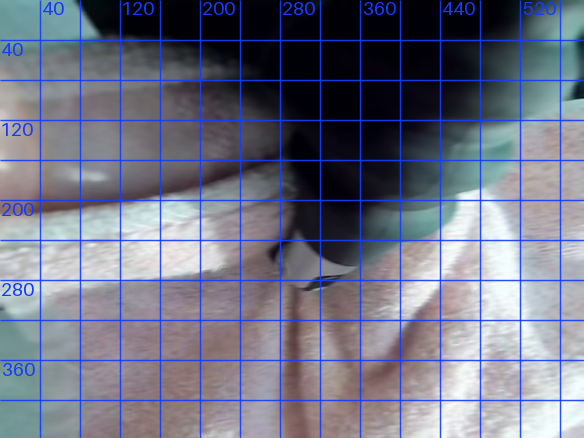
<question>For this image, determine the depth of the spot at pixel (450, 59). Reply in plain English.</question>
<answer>Around 48 mm.</answer>
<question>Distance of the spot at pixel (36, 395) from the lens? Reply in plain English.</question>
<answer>About 146 mm.</answer>
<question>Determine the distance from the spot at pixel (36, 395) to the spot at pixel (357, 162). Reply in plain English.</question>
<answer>Somewhere around 204 mm.</answer>
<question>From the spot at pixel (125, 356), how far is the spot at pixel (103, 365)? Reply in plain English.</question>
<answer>The distance is about 17 mm.</answer>
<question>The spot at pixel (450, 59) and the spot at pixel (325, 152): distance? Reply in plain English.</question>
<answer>Best guess: 31 mm.</answer>
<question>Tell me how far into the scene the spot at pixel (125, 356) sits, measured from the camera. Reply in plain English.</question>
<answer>113 mm.</answer>
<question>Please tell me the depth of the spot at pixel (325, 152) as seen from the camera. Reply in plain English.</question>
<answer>69 mm, roughly.</answer>
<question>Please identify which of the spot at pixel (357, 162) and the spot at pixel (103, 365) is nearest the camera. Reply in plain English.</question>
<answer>The spot at pixel (357, 162) sits closer.</answer>
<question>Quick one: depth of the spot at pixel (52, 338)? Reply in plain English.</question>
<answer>Roughly 142 mm.</answer>
